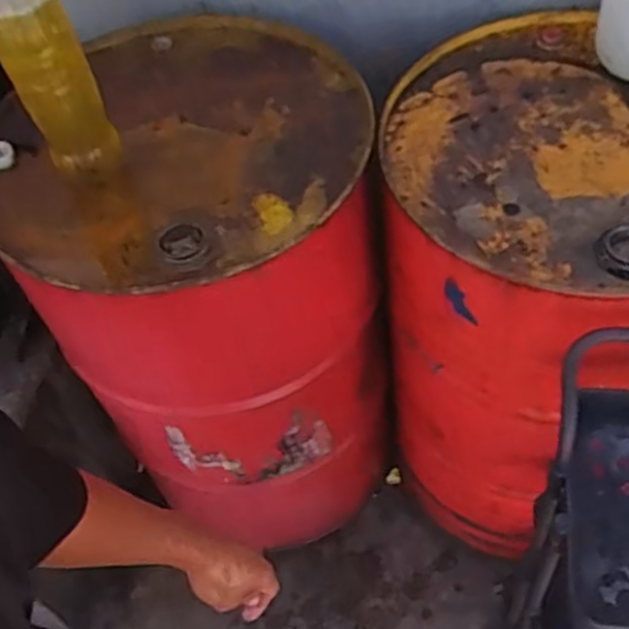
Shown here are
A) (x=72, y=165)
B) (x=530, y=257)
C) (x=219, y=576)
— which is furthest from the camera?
(x=72, y=165)

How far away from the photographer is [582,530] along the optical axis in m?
0.881

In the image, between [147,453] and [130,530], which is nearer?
[130,530]

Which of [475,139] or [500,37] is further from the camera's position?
[500,37]

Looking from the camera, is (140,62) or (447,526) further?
(447,526)

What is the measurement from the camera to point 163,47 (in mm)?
1246

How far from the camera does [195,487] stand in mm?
1358

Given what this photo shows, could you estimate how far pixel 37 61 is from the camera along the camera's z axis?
918 mm

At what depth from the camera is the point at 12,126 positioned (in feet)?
3.933

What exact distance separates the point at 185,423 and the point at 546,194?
0.627 m

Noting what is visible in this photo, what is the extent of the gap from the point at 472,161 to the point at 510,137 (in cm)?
7.3

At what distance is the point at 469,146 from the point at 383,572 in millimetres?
897

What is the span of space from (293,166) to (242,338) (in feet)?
0.822

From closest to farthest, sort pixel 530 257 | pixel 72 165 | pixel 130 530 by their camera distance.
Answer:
pixel 130 530
pixel 530 257
pixel 72 165

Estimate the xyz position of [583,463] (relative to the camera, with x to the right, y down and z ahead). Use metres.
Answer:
(0.334, 0.185, 0.923)

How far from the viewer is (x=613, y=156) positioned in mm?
1007

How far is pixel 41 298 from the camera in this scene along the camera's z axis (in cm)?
102.5

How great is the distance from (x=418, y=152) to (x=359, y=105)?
12.9 cm

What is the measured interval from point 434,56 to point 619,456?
2.105 feet

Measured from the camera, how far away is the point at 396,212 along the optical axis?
99.4 cm

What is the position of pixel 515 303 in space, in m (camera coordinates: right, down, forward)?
(0.242, -0.013, 0.914)

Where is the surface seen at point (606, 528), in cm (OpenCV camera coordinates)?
(34.7, 25.4, 87.9)

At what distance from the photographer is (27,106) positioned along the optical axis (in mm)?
966
